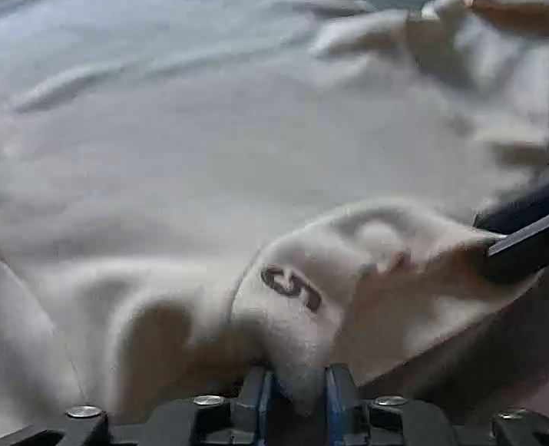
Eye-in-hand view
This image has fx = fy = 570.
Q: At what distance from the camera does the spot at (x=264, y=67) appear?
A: 0.288 m.
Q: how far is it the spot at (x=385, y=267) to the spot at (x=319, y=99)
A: 0.118 m.
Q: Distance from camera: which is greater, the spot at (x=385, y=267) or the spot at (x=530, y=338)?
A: The spot at (x=530, y=338).
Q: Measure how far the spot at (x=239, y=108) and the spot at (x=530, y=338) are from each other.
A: 0.167 m.
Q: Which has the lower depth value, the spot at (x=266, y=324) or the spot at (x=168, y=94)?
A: The spot at (x=266, y=324).
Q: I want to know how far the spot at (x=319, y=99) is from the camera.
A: 0.271 m.
